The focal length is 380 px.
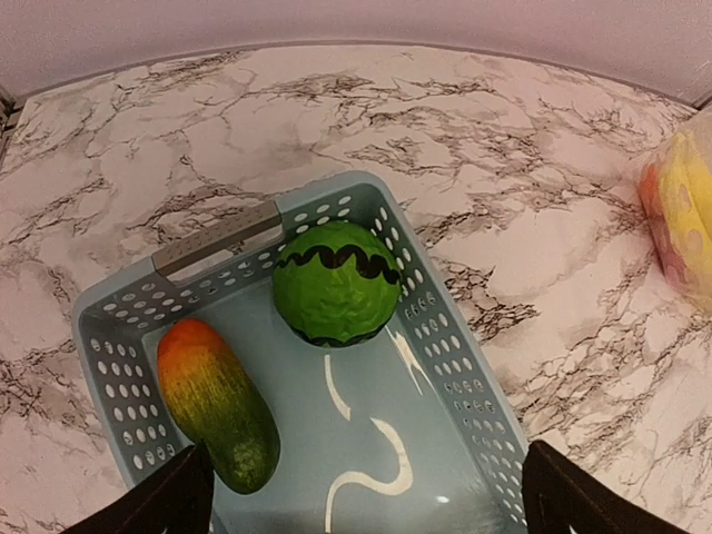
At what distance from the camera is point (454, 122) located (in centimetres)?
35.2

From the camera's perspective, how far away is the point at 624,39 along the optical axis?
1.251ft

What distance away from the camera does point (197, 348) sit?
8.44 inches

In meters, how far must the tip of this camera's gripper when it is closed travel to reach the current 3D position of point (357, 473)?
0.176

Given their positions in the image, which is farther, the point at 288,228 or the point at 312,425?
the point at 312,425

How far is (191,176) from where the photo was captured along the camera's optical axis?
301 mm

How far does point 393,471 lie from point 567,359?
0.178 metres

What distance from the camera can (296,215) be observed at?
0.220 meters

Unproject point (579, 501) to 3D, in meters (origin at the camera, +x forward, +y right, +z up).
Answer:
(0.061, 0.046, -0.048)

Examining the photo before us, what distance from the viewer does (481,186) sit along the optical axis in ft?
1.088

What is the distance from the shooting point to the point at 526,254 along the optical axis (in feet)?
1.040

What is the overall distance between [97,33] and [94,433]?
42.0cm

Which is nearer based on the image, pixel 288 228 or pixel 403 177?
pixel 288 228

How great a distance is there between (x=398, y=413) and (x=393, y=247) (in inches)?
4.74

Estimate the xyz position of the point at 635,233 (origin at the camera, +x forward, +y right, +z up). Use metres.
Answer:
(0.346, 0.308, 0.047)

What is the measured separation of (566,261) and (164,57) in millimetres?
488

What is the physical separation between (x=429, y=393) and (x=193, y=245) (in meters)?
0.193

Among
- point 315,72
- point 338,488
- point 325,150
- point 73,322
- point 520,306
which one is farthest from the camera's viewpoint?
point 315,72

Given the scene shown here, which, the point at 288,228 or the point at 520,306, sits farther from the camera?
the point at 520,306

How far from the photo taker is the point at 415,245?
8.37 inches

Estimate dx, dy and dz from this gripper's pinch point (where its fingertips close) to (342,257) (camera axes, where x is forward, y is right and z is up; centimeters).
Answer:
(11.1, -1.2, 6.2)

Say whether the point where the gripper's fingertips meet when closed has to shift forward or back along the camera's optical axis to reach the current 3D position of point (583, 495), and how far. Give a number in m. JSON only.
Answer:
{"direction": "back", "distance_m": 0.032}

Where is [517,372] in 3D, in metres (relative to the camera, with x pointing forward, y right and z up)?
(0.284, 0.127, -0.080)

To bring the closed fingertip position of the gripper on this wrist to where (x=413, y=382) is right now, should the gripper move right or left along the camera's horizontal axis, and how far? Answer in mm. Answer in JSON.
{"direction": "right", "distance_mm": 36}

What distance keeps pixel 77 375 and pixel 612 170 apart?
584 mm

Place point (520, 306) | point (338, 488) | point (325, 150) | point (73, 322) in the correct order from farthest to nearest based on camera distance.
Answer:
point (325, 150) > point (520, 306) > point (338, 488) > point (73, 322)

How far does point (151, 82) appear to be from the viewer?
1.077 ft
